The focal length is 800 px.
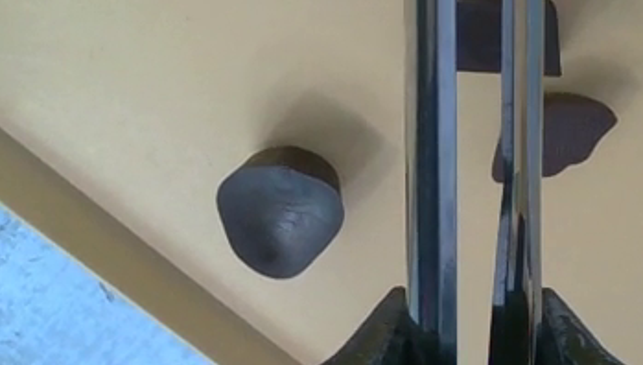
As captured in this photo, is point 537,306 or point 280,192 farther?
point 280,192

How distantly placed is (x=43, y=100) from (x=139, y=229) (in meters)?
0.043

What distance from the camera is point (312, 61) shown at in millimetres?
205

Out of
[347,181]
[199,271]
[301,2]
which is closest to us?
[301,2]

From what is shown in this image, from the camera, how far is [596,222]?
21.0 cm

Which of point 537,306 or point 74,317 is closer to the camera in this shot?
point 537,306

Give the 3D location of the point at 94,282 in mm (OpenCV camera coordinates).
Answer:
(-66, 30, 254)

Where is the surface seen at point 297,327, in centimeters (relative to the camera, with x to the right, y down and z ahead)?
(-0.6, 4.4, 24.5)

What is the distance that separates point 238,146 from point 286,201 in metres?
0.025

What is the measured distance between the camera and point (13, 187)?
0.751 ft

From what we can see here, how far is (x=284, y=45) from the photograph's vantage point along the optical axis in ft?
0.669

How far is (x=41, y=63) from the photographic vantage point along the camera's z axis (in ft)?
0.719

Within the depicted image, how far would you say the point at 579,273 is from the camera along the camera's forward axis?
0.717ft

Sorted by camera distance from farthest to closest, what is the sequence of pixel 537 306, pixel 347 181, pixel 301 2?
1. pixel 347 181
2. pixel 301 2
3. pixel 537 306

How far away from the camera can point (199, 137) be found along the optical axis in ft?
0.724

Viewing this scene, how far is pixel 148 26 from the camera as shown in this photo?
209 millimetres

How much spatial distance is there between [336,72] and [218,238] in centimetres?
6.2

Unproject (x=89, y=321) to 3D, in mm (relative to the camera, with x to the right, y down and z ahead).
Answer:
(-70, 43, 261)

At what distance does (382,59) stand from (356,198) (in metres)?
0.041

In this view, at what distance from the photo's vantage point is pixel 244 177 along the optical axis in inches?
8.00

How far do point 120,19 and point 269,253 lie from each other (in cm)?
6.9

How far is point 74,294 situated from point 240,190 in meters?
0.081
